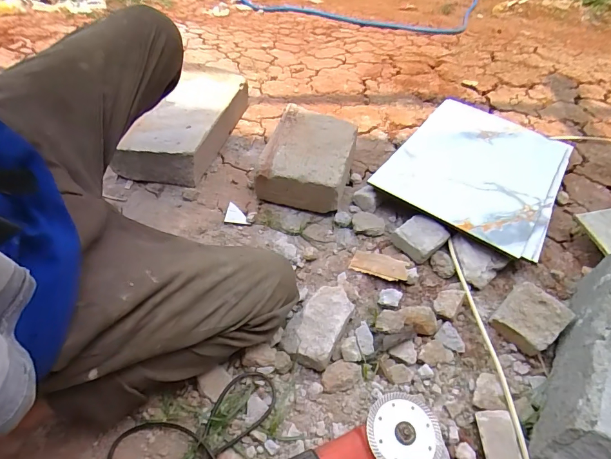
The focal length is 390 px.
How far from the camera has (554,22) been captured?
2.104m

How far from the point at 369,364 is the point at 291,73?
105.2 centimetres

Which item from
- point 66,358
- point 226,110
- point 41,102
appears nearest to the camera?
point 66,358

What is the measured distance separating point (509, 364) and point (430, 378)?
158 mm

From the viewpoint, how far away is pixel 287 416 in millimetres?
602

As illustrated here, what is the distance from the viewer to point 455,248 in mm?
841

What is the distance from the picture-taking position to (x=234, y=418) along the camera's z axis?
583 millimetres

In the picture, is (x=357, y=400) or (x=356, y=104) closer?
(x=357, y=400)

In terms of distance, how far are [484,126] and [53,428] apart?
1.184 metres

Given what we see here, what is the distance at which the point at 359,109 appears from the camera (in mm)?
1192

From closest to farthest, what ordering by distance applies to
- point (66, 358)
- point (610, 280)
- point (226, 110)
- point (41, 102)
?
point (66, 358) < point (41, 102) < point (610, 280) < point (226, 110)

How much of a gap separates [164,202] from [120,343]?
1.593 feet

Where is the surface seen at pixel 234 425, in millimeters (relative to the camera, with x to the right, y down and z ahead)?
(-106, 294, 578)

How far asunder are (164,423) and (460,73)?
138.7cm

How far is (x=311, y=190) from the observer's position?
0.863 metres

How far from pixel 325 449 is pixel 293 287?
0.801 feet

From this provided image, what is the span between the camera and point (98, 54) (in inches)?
22.40

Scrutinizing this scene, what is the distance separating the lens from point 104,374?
1.541 feet

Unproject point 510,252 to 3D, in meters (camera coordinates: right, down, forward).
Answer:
(0.418, 0.047, 0.788)

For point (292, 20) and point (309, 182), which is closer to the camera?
point (309, 182)

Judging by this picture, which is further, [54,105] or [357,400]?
[357,400]

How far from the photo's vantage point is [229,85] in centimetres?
104.6

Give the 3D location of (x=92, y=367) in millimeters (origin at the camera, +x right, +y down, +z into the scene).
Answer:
(-256, 166, 463)
